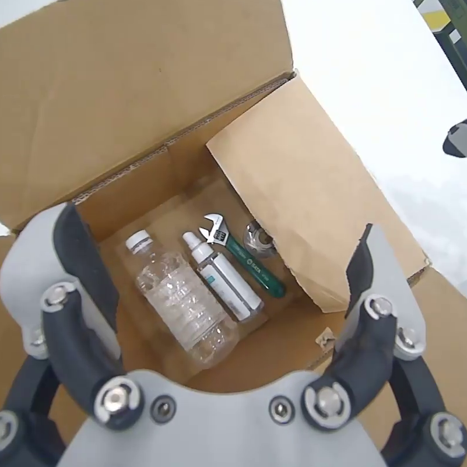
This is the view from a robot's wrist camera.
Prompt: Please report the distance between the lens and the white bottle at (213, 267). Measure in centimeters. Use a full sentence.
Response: The camera is separated from the white bottle at (213, 267) by 35.1 cm.

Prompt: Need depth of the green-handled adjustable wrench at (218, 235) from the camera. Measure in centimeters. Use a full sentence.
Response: From where the picture was taken, the green-handled adjustable wrench at (218, 235) is about 37.3 cm away.

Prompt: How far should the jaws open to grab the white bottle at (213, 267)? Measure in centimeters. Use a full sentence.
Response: Edge to edge, the white bottle at (213, 267) spans 3.7 cm.

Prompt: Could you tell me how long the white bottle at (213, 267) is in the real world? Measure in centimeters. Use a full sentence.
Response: The overall length of the white bottle at (213, 267) works out to 13.5 cm.

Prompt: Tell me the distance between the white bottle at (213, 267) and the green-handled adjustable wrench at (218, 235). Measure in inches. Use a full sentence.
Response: A string stretched from the white bottle at (213, 267) to the green-handled adjustable wrench at (218, 235) would measure 1.8 in.

